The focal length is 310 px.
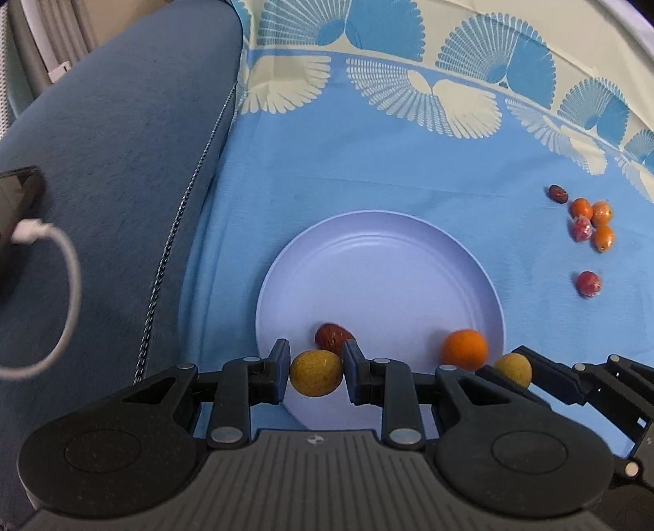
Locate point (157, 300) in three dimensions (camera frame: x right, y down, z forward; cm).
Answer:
(-11.8, 2.1, 20.1)

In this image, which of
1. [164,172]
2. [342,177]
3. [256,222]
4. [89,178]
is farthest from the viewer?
[342,177]

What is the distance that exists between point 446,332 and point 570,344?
0.527 feet

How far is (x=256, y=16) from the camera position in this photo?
1.083ft

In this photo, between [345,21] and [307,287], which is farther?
[345,21]

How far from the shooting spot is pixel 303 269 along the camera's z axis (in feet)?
0.813

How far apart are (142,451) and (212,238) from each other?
0.745 ft

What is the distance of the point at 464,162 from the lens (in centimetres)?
34.3

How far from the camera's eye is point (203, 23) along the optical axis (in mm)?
269

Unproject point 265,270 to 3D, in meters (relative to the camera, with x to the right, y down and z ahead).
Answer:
(-0.044, -0.001, 0.253)

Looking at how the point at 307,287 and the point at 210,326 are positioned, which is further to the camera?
the point at 307,287

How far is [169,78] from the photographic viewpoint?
0.210m

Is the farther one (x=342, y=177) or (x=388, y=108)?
(x=388, y=108)

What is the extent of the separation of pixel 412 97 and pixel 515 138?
0.596 feet

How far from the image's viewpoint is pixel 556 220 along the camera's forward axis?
1.009ft

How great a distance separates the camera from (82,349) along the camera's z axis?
0.397 ft

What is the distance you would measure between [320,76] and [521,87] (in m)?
0.387

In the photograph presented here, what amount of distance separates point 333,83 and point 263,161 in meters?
0.204

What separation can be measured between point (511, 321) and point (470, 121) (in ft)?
1.051

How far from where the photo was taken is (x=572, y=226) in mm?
298

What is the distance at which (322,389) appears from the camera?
130 millimetres

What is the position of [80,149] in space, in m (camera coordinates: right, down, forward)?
(-0.152, -0.079, 0.137)

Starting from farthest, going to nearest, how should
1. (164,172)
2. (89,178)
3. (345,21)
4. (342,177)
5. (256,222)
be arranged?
1. (345,21)
2. (342,177)
3. (256,222)
4. (164,172)
5. (89,178)
